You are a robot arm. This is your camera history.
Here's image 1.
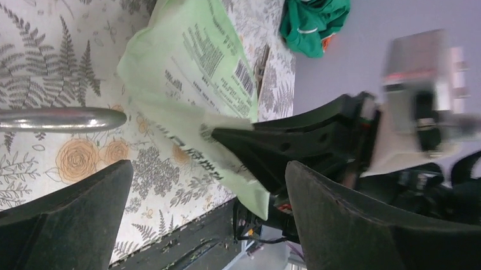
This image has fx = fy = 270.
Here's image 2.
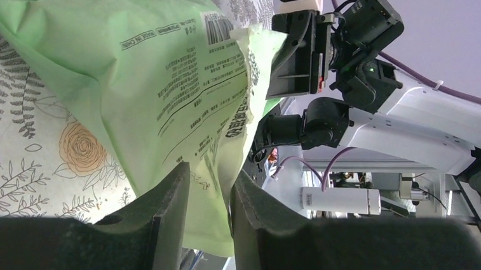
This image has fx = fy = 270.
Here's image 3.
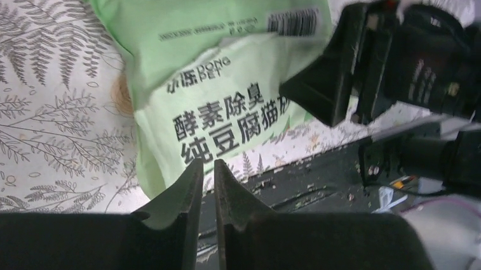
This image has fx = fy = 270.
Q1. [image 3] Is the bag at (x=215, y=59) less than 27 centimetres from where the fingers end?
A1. Yes

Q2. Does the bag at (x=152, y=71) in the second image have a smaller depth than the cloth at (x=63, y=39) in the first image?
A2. Yes

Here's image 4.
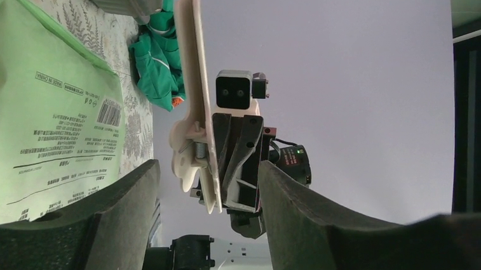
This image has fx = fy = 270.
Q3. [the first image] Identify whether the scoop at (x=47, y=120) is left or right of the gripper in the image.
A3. left

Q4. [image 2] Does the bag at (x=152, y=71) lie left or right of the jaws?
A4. left

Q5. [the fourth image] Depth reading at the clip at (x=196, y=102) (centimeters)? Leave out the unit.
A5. 14.4

